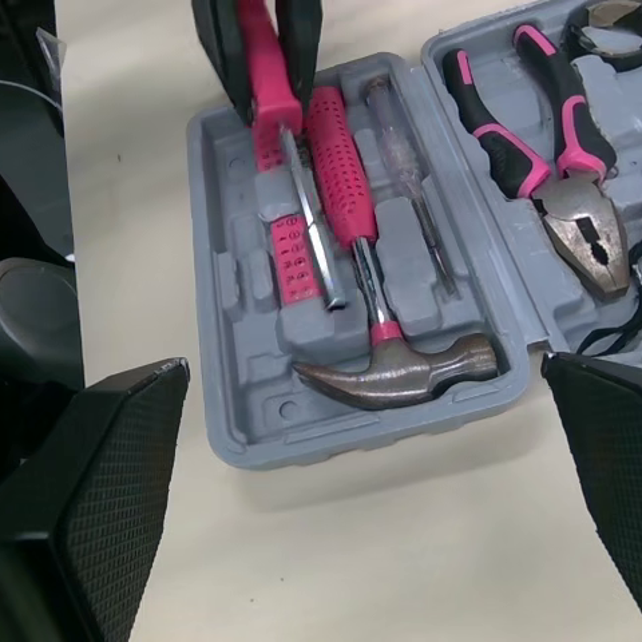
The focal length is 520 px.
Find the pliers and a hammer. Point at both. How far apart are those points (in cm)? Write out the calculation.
Pliers: at (585, 228), depth ≈ 20.3 cm
Hammer: at (400, 377), depth ≈ 19.0 cm
Gap in the image plane ≈ 9.5 cm
Depth gap = 20.3 - 19.0 = 1.3 cm
Distance = √(gap in the image plane² + depth gap²) = √(9.5² + 1.3²) = 9.6 cm
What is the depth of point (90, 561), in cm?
6.1
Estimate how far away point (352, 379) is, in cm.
19.3
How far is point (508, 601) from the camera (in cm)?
17.2
